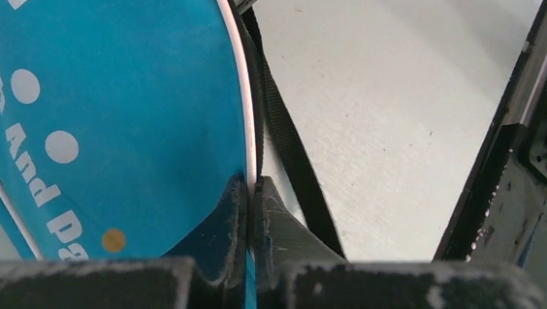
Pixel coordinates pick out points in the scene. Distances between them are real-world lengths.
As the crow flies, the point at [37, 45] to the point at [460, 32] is 35 centimeters.
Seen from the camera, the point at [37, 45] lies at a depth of 15 centimeters.
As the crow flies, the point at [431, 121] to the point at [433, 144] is 2 centimeters.
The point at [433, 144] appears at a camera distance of 36 centimeters.
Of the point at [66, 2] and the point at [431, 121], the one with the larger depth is the point at [431, 121].
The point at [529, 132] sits 41 centimeters from the camera.
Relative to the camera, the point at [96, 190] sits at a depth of 17 centimeters.
